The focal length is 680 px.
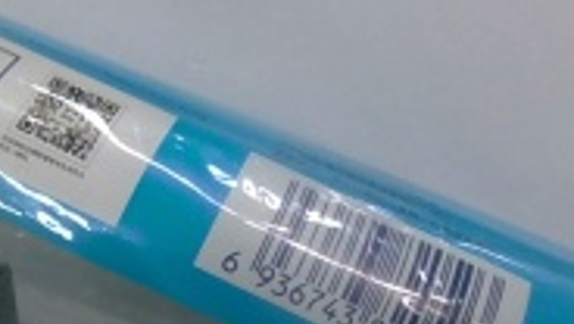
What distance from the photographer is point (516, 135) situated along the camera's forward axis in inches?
8.51

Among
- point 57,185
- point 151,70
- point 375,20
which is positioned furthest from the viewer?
point 375,20

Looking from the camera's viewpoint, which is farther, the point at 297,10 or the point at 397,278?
the point at 297,10

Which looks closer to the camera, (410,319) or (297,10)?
(410,319)

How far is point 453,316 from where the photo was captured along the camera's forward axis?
0.414 ft

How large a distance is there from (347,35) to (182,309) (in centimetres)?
12.2

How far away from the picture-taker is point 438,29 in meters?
0.227

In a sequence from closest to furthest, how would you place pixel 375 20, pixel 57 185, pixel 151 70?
pixel 57 185
pixel 151 70
pixel 375 20

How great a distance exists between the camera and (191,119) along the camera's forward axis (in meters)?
0.135

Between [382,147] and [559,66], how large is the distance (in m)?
0.072

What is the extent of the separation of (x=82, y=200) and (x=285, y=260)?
39 mm

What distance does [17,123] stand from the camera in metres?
0.124

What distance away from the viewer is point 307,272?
0.408 feet

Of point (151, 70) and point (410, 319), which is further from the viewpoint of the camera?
point (151, 70)

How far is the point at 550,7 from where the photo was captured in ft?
0.788

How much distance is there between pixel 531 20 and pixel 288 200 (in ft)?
0.478

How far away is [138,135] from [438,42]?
0.417ft

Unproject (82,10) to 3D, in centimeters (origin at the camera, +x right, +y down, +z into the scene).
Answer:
(-6.0, -4.4, 20.5)

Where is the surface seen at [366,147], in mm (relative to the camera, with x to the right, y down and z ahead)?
(24, -4, 204)

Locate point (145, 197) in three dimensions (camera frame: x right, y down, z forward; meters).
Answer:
(-0.026, 0.007, 0.124)

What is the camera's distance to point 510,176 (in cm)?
21.0

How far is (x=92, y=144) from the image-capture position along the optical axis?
0.413 feet

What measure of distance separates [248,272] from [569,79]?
153 millimetres
